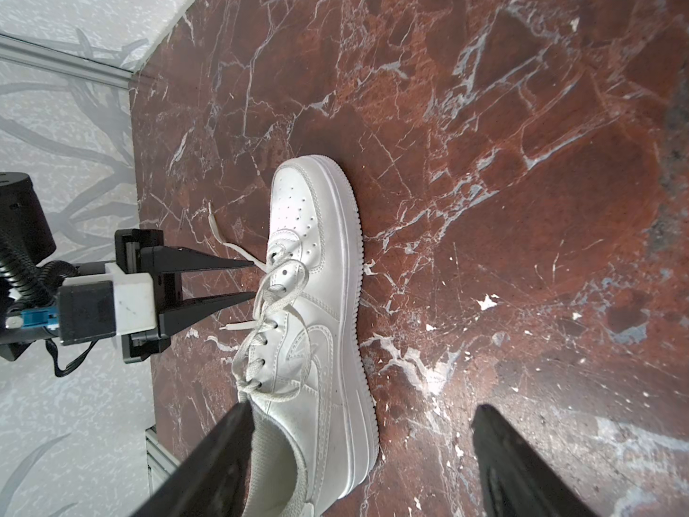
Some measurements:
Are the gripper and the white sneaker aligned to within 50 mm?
Nope

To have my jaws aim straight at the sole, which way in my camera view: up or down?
Down

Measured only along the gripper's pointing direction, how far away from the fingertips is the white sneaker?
111 mm

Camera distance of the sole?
274 mm

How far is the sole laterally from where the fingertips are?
5 mm to the right

